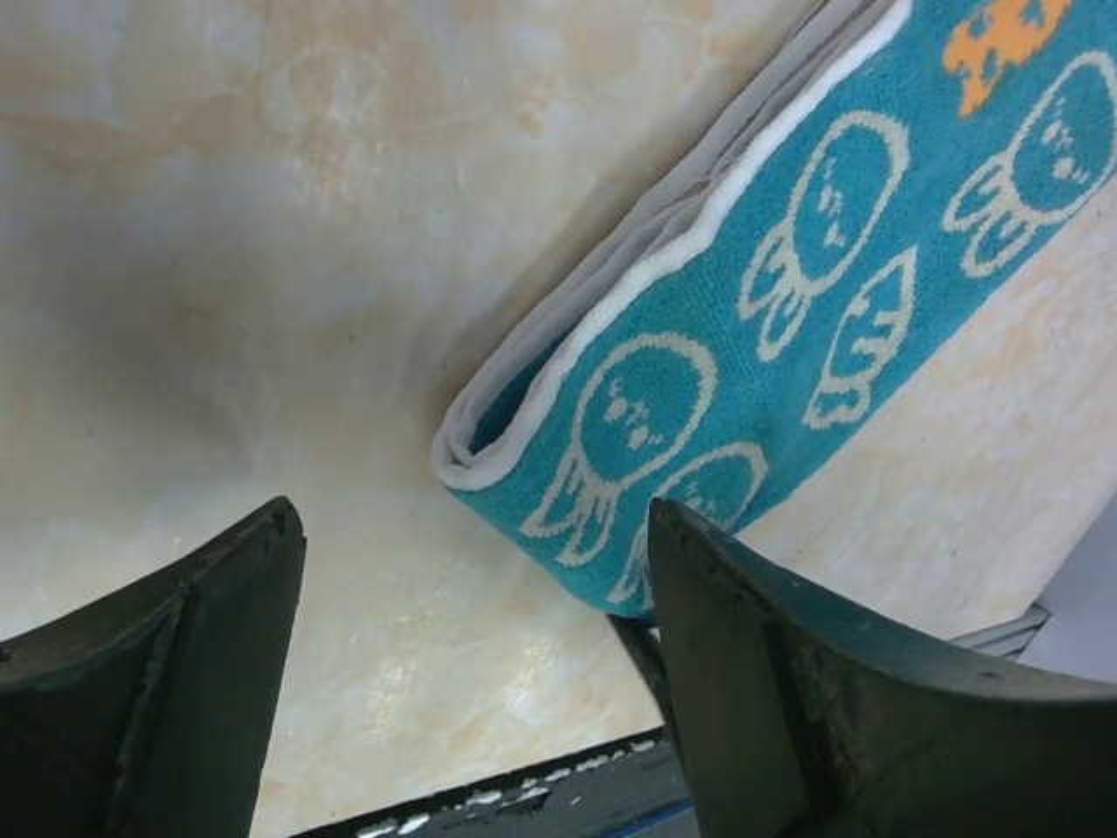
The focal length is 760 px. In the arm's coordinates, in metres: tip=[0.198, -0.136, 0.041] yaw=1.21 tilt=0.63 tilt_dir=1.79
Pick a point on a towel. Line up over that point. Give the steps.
Towel: pixel (931, 130)
Going straight down, the gripper lands at: (397, 439)
Gap right in the image ≈ 0.150 m
Gap up in the image ≈ 0.058 m
Image right, in the arm's axes = (cos(yaw), sin(yaw)) = (cos(1.21), sin(1.21)) = (0.353, 0.936)
Image up, in the arm's axes = (-sin(yaw), cos(yaw)) = (-0.936, 0.353)
Move = gap right × image right + gap up × image up = 0.150 × (0.353, 0.936) + 0.058 × (-0.936, 0.353) = (-0.001, 0.161) m
New position = tip + move = (0.198, -0.136) + (-0.001, 0.161) = (0.197, 0.025) m
Distance to move = √((-0.001)² + 0.161²) = 0.161 m
Lined up already (within 0.02 m)? 0.161 ≥ 0.02, so no
